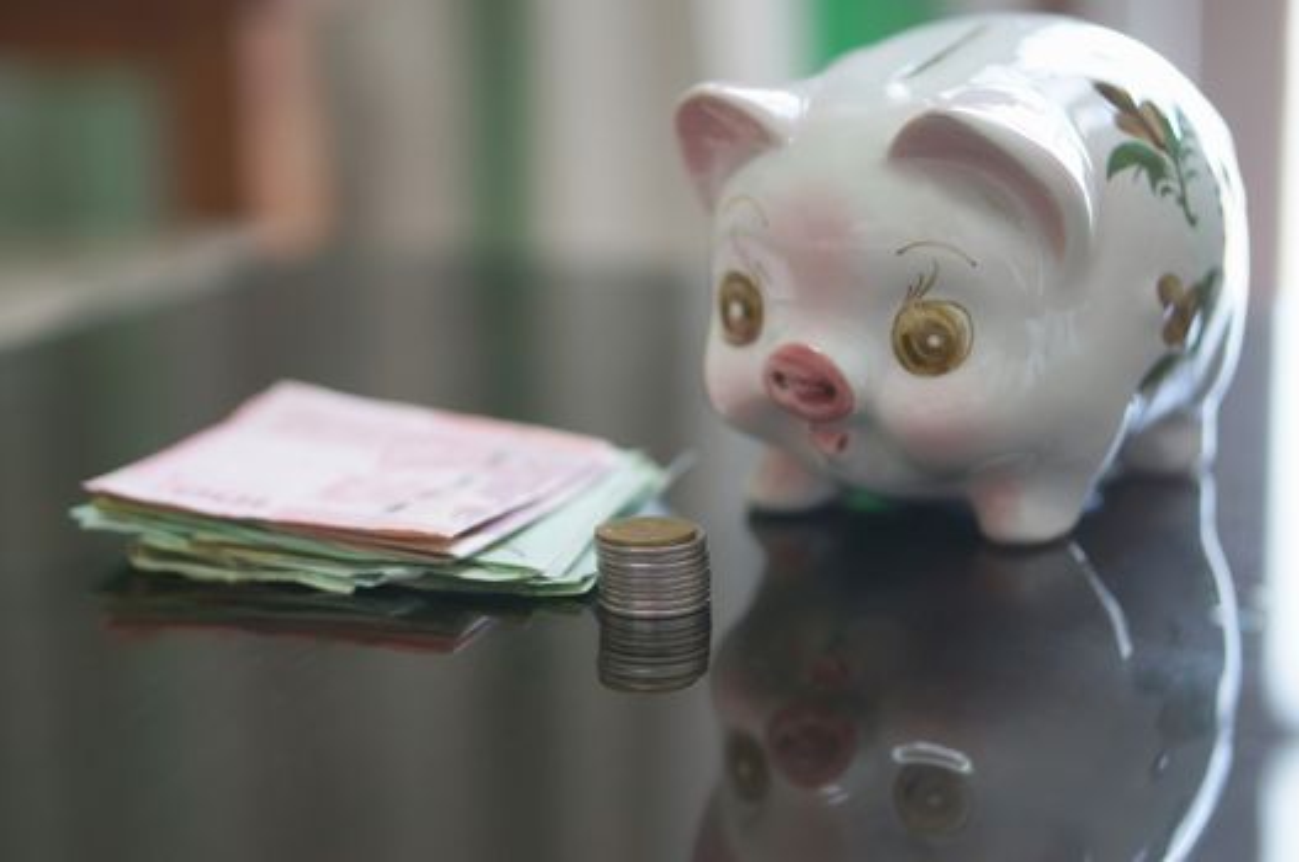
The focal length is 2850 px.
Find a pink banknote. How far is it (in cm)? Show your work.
Location: (363, 466)
Opposite edges: (92, 481), (610, 466)
Size in the image = sqrt((610 - 92)^2 + (481 - 466)^2) = 518 px
True size ≈ 11.4 cm
Distance = focal length * true size / size in the image = 2850 * 11.4 / 518 = 62.7 cm
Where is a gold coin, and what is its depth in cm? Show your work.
Location: (649, 533)
Opposite edges: (597, 533), (698, 530)
Size in the image = sqrt((698 - 597)^2 + (533 - 530)^2) = 101 px
True size ≈ 2.0 cm
Distance = focal length * true size / size in the image = 2850 * 2.0 / 101 = 56.4 cm
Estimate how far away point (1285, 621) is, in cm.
54.9
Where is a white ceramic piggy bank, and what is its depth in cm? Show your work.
Location: (972, 267)
Opposite edges: (716, 272), (1243, 262)
Size in the image = sqrt((1243 - 716)^2 + (272 - 262)^2) = 527 px
True size ≈ 10.5 cm
Distance = focal length * true size / size in the image = 2850 * 10.5 / 527 = 56.8 cm
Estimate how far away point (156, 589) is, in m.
0.586
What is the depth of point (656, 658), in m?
0.538
